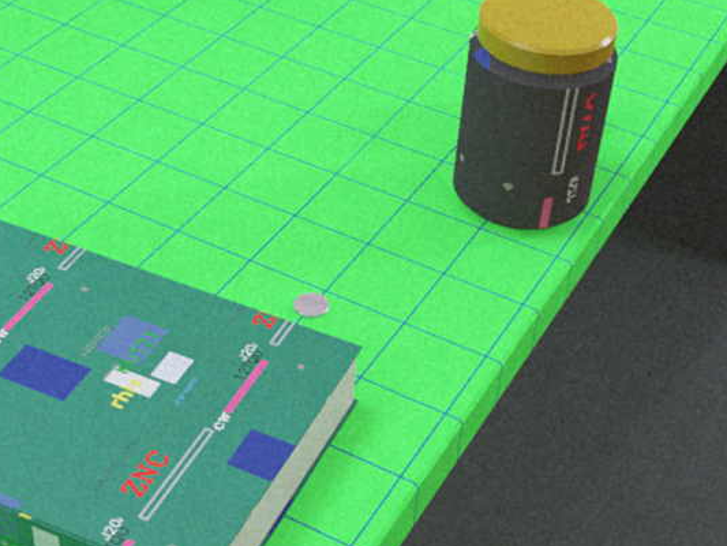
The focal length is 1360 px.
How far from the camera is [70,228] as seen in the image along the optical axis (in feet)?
2.395

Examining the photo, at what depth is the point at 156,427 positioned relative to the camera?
22.64 inches

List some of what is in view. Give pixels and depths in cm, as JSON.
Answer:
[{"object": "jar", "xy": [535, 105], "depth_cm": 69.2}, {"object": "coin", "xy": [311, 305], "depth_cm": 69.1}]

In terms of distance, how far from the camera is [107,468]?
1.825 ft

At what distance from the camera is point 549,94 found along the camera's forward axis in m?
0.687

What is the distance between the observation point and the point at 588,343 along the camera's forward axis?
1784 mm

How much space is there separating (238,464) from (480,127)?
24.9cm

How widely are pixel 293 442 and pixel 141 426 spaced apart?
0.065m

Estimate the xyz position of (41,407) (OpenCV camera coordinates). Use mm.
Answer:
(-137, 57, 580)

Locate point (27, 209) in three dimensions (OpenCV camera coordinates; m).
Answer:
(-0.182, -0.034, 0.740)

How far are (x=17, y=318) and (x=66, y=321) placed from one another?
0.073ft

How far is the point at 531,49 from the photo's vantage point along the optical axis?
67.7 cm

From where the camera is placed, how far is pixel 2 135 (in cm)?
79.1

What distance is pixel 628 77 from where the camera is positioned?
88.1cm
